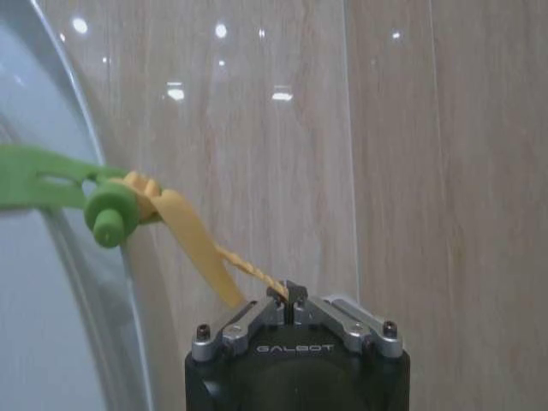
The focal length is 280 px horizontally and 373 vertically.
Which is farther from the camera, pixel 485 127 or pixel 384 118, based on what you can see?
pixel 384 118

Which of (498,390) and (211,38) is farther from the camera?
(211,38)

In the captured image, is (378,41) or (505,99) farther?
(378,41)

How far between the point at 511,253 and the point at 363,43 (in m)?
0.400

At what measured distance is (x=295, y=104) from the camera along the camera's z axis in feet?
1.830

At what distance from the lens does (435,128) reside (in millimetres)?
366

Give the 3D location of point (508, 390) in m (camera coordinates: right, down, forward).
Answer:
(0.230, 0.137, 0.278)

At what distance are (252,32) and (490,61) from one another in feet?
1.381

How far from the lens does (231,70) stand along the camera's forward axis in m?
0.551

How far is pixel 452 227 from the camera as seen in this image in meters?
0.342

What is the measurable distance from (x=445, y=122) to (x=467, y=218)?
9.5cm

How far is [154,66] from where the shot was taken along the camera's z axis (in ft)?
1.740

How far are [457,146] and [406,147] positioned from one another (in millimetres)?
101

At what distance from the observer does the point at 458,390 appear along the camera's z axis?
13.37 inches

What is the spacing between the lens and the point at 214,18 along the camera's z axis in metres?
0.560

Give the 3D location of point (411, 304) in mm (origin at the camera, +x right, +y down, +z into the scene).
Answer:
(203, 110, 424)

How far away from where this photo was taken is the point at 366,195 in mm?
543

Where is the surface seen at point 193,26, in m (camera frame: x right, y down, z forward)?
(-0.171, -0.272, 0.551)

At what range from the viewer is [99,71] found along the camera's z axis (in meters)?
0.512

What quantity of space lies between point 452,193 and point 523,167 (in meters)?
0.086

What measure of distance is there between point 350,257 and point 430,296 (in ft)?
0.532
